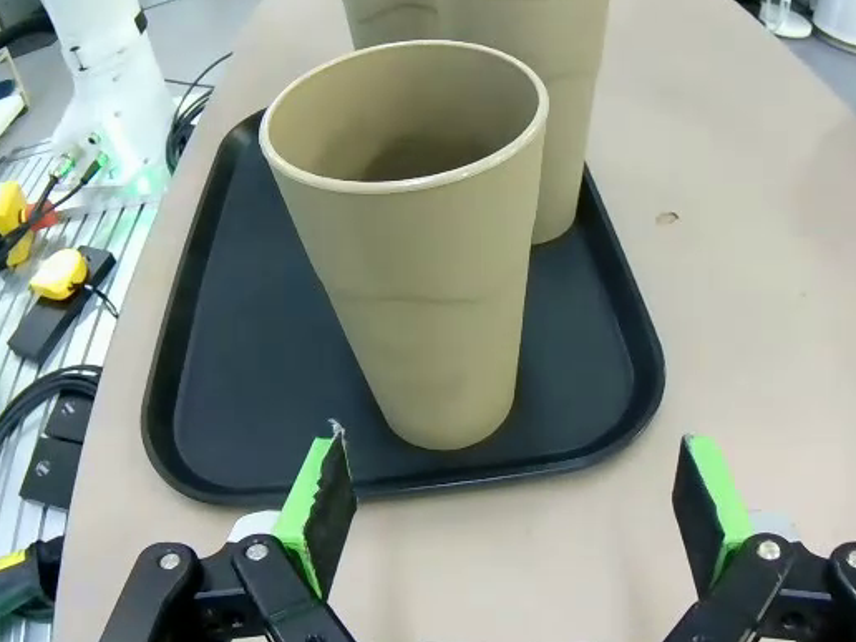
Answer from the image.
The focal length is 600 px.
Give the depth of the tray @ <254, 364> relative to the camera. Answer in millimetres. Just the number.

300

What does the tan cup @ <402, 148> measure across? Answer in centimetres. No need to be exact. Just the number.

7

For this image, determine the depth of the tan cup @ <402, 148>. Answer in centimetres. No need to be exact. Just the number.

23

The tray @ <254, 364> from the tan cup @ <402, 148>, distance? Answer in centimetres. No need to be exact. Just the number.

15

